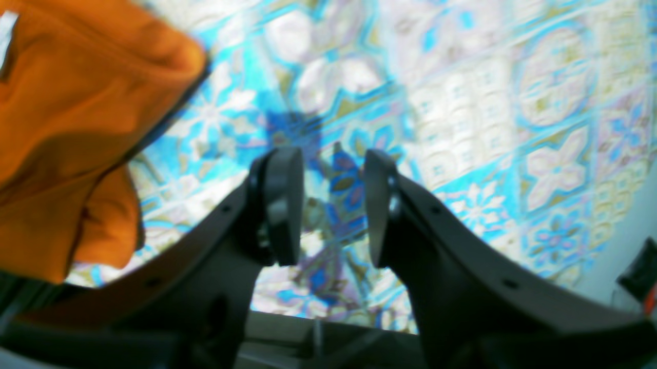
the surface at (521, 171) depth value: 27 cm
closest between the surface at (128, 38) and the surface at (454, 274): the surface at (454, 274)
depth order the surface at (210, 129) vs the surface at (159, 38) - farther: the surface at (210, 129)
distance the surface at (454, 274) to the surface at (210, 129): 18 cm
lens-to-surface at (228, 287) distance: 8 cm
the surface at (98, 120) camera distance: 16 cm
